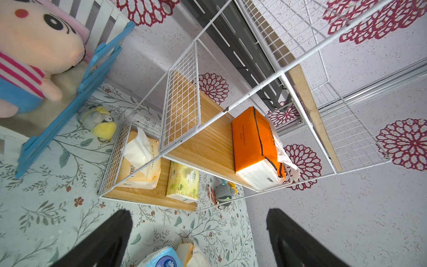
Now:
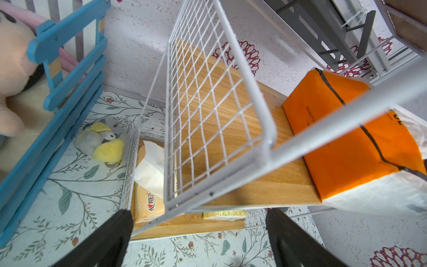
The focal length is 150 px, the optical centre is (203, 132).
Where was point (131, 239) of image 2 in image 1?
[110, 197]
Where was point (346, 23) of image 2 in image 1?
[282, 84]
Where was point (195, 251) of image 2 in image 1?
[155, 218]
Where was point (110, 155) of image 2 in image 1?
[105, 132]
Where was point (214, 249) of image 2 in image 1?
[170, 221]
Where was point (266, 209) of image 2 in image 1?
[215, 203]
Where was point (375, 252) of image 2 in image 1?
hidden
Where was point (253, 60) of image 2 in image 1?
[224, 89]
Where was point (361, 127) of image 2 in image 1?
[259, 140]
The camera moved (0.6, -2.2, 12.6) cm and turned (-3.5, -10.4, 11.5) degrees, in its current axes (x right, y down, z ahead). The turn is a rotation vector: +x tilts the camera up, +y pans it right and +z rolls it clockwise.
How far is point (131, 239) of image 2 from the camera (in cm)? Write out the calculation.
Same point in image 1: (110, 197)
Lens distortion: small, but non-square pixels can throw off triangulation
Estimated depth: about 25.6 cm
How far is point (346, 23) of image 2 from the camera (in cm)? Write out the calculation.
Same point in image 1: (282, 84)
Lens distortion: small, but non-square pixels can throw off triangulation
Estimated depth: about 33.3 cm
